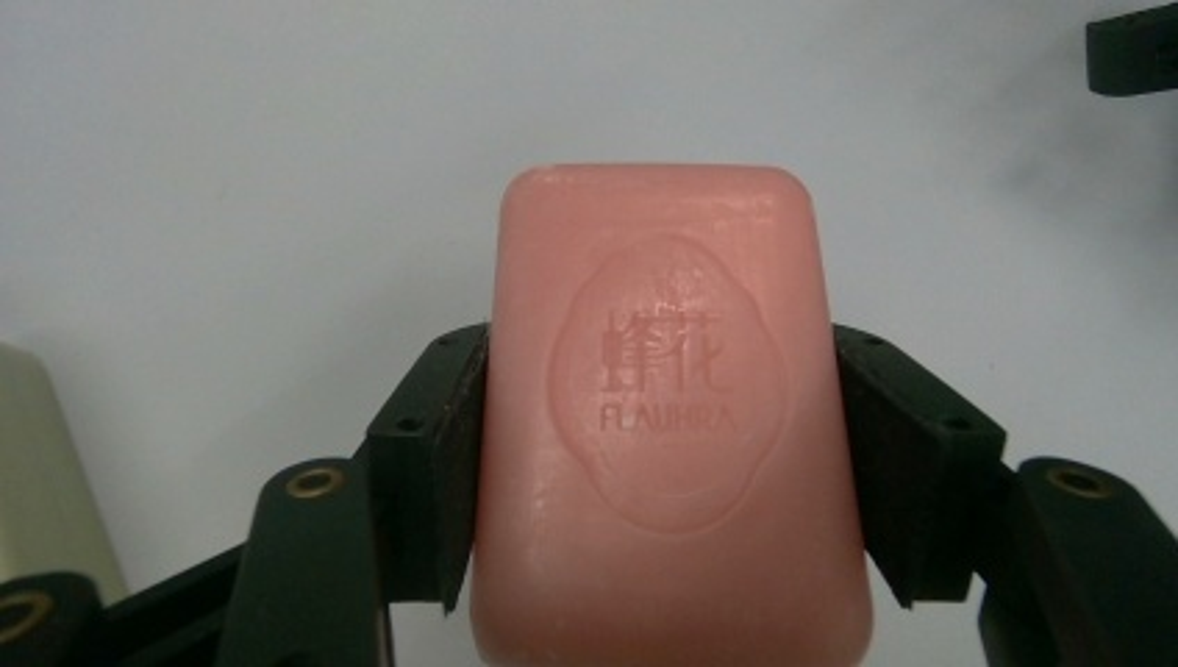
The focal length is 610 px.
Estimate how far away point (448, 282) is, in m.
0.19
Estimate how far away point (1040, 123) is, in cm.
22.5
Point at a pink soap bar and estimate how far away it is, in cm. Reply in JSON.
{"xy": [668, 543], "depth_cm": 6.9}
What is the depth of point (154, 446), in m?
0.16
